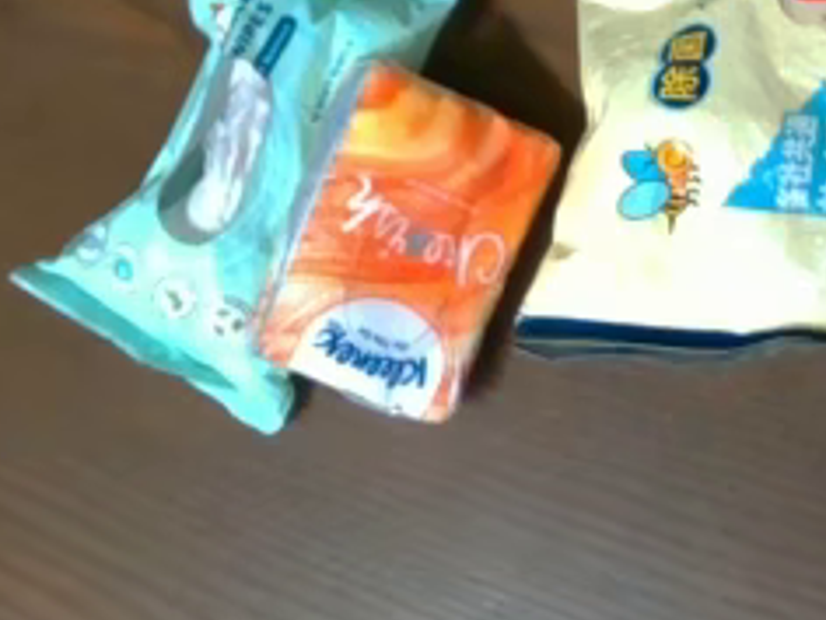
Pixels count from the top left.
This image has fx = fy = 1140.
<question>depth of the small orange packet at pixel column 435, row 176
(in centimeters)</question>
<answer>Around 26 centimeters</answer>
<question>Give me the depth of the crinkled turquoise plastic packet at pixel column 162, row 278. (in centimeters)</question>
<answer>Around 29 centimeters</answer>
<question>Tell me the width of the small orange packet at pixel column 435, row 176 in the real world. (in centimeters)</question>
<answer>Around 5 centimeters</answer>
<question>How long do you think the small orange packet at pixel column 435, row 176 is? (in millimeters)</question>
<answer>Around 72 millimeters</answer>
